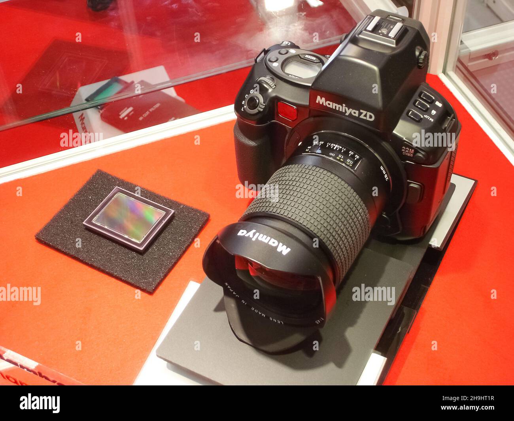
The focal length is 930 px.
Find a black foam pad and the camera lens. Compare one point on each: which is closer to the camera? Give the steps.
Black foam pad: pixel (114, 251), depth ≈ 73.1 cm
Camera lens: pixel (302, 230), depth ≈ 58.1 cm
Comparison: 58.1 < 73.1
Closer: camera lens
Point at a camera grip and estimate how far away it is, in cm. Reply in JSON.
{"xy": [253, 153], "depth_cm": 69.1}
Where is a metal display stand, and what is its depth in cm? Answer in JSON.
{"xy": [344, 326], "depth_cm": 63.1}
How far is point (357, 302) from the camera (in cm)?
63.8
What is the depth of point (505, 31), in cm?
82.9
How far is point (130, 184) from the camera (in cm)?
77.6
